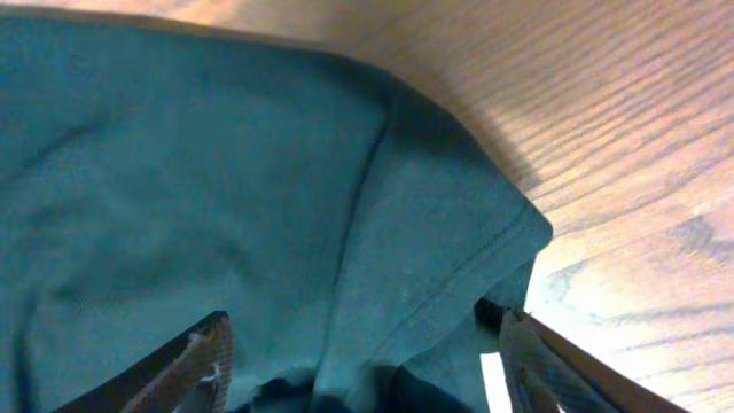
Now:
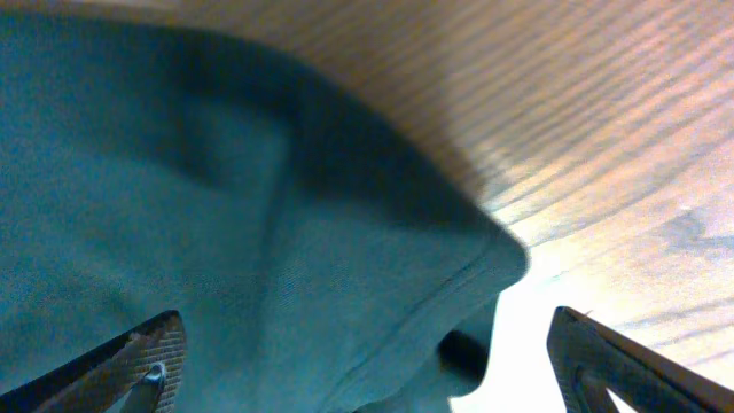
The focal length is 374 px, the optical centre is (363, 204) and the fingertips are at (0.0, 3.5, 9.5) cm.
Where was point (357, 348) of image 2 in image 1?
[410, 298]
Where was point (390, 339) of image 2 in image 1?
[437, 296]
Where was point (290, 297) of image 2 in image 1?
[367, 242]
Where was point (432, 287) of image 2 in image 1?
[476, 248]
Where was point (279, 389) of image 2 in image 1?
[349, 322]
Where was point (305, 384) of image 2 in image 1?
[368, 324]
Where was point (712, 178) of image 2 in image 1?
[719, 188]
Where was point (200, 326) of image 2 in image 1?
[292, 269]
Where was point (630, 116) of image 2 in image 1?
[643, 132]
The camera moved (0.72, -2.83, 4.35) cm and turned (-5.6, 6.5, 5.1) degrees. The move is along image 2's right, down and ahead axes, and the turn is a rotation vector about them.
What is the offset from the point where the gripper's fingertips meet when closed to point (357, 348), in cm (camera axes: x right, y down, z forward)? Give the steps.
Same point in image 1: (410, 298)
Lens distortion: small
With the camera's turn undone = (410, 298) rotated by (5.6, -6.5, -5.1) degrees = (373, 257)
Disparity in y = 257 − 348 = -91 px
Pixels from centre = 257 − 204 = 53 px
Depth = (focal length × move down − pixels from centre × move ahead) / disparity = (374 × (-2.83) − 53 × 4.35) / (-91) = (-1058.42 − 230.55) / (-91) = -1288.97 / (-91) = 14.2 cm
Right of the camera = (x − centre x) × depth / focal length = (357 − 363) × 14.2 / 374 = -0.2 cm
Down from the camera = (y − centre y) × depth / focal length = (348 − 204) × 14.2 / 374 = 5.5 cm
Offset = (right, down, depth) − fingertips = (-0.2, 5.5, 14.2) − (0.0, 3.5, 9.5) = (-0.2, 2.0, 4.7) cm
Is that point where the fingertips would close? no
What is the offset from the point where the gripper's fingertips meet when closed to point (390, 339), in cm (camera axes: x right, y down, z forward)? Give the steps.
Same point in image 1: (437, 296)
Lens distortion: small
With the camera's turn undone = (437, 296) rotated by (5.6, -6.5, -5.1) degrees = (399, 252)
Disparity in y = 252 − 339 = -87 px
Pixels from centre = 252 − 204 = 48 px
Depth = (focal length × move down − pixels from centre × move ahead) / disparity = (374 × (-2.83) − 48 × 4.35) / (-87) = (-1058.42 − 208.8) / (-87) = -1267.22 / (-87) = 14.6 cm
Right of the camera = (x − centre x) × depth / focal length = (390 − 363) × 14.6 / 374 = 1.1 cm
Down from the camera = (y − centre y) × depth / focal length = (339 − 204) × 14.6 / 374 = 5.3 cm
Offset = (right, down, depth) − fingertips = (1.1, 5.3, 14.6) − (0.0, 3.5, 9.5) = (1.1, 1.8, 5.1) cm
Is that point where the fingertips would close? no
